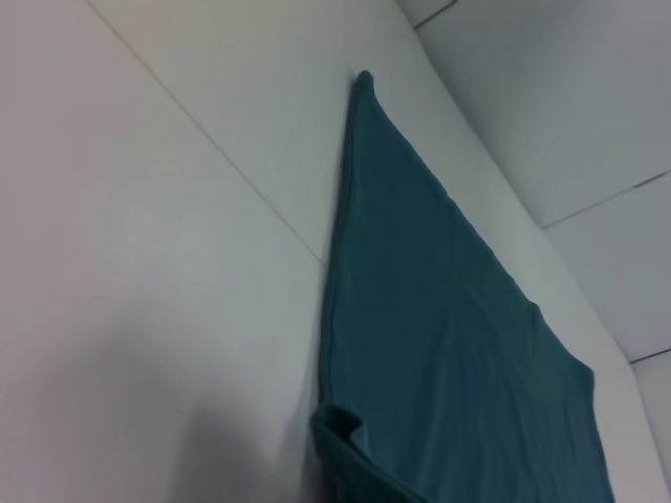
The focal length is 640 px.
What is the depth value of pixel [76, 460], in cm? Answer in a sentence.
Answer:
That's 21.4 cm.
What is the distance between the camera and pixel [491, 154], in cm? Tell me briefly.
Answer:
99.3 cm or so.
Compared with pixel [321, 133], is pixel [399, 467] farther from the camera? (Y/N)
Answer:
N
